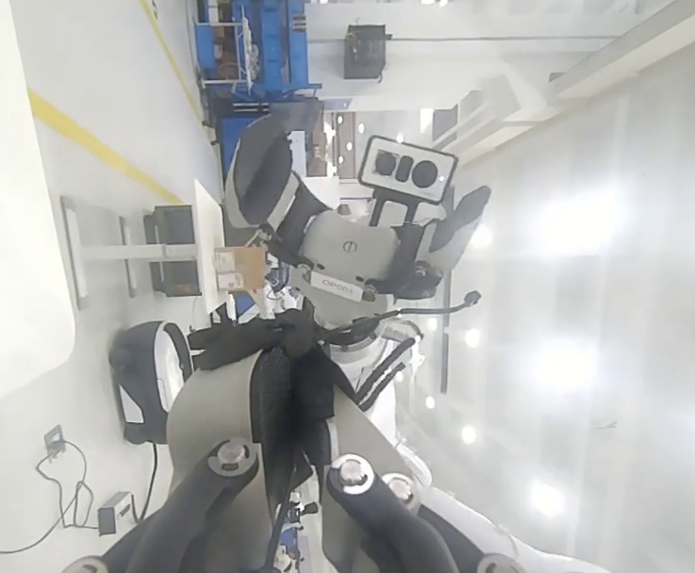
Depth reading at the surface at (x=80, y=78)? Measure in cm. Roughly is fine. 222 cm
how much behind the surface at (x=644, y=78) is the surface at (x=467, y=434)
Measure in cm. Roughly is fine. 111 cm
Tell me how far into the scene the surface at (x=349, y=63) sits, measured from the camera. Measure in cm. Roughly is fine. 552 cm
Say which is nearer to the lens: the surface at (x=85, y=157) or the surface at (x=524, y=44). The surface at (x=85, y=157)
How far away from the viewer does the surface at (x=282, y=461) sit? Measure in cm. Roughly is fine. 11 cm
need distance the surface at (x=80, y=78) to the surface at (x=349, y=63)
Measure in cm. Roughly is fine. 384 cm
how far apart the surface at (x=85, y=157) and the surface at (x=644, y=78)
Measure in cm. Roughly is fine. 514 cm
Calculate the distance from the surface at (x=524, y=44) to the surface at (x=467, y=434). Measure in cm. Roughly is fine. 480 cm
